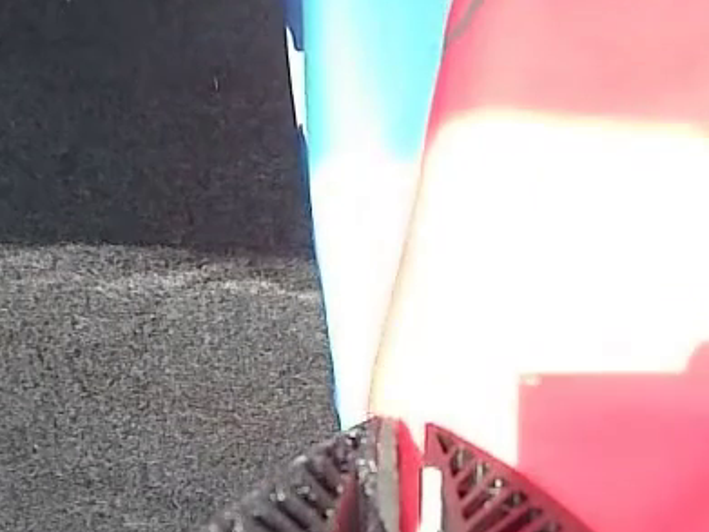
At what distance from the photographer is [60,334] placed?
0.750ft

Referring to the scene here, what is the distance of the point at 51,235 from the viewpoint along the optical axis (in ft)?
0.73

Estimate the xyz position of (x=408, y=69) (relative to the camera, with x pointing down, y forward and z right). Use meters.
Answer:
(-0.036, 0.153, 0.010)

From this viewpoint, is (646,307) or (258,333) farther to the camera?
(258,333)

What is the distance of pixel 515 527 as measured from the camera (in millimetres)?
105

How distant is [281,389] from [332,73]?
0.343 ft

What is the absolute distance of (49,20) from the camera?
209 millimetres

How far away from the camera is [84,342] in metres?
0.23

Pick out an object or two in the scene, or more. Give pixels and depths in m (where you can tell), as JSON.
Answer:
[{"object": "blue shirt", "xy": [365, 55]}, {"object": "red shirt", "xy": [664, 0], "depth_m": 0.151}]

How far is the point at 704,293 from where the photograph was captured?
0.15 meters

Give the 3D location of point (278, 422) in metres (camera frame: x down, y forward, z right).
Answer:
(0.044, 0.231, -0.021)

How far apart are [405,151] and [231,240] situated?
7.8 centimetres

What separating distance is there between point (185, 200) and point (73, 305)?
0.04 metres

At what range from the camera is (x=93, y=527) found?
24.2 cm

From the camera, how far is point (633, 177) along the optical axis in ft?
0.51

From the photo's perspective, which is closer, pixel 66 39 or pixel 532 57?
pixel 532 57

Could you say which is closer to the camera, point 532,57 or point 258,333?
point 532,57

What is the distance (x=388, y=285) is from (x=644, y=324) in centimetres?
5.0
